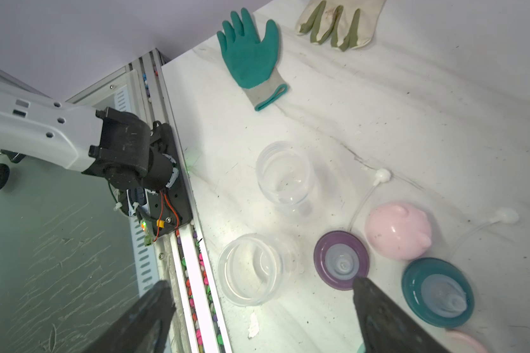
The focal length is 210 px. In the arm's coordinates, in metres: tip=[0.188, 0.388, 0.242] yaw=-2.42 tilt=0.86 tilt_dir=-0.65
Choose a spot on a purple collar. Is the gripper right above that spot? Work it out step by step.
Purple collar: at (341, 260)
Spot straight below the gripper: (296, 269)
Gap right in the image ≈ 0.057 m
Gap up in the image ≈ 0.011 m
Image right, in the arm's axes = (cos(yaw), sin(yaw)) = (cos(-2.42), sin(-2.42)) = (-0.751, -0.661)
Image up, in the arm's axes = (-sin(yaw), cos(yaw)) = (0.661, -0.751)
Move = gap right * image right + gap up * image up = 0.057 * (-0.751, -0.661) + 0.011 * (0.661, -0.751) = (-0.036, -0.046) m
New position = tip + move = (0.188, 0.388) + (-0.036, -0.046) = (0.152, 0.342) m
Distance to move = sqrt((-0.036)^2 + (-0.046)^2) = 0.058 m
Lined up (within 0.02 m)? 0.058 >= 0.02, so no
